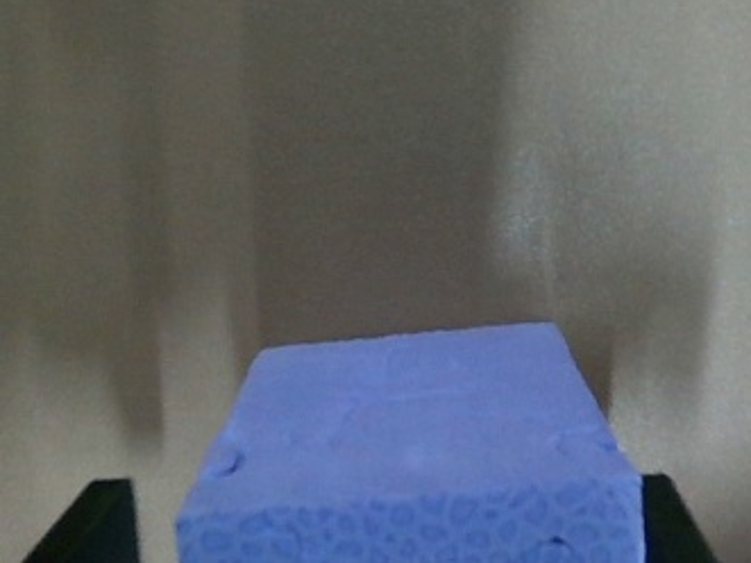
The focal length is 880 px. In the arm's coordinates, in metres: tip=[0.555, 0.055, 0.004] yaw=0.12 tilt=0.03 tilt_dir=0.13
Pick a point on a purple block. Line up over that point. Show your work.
Purple block: pixel (414, 511)
Where the gripper would land: (383, 493)
Error right in the picture ≈ 0.005 m
Error up in the picture ≈ 0.024 m (measured parallel to the ground, though from here the point appears below the landing spot)
Picture right, in the arm's axes = (cos(yaw), sin(yaw)) = (cos(0.12), sin(0.12)) = (0.993, 0.120)
Picture up, in the arm's axes = (-sin(yaw), cos(yaw)) = (-0.120, 0.993)
Move = error right × picture right + error up × picture up = 0.005 × (0.993, 0.120) + 0.024 × (-0.120, 0.993) = (0.002, 0.024) m
Goal = tip + move = (0.555, 0.055) + (0.002, 0.024) = (0.557, 0.079) m
Length of the move = √(0.002² + 0.024²) = 0.024 m
Lined up already (within 0.02 m)? 0.024 ≥ 0.02, so no
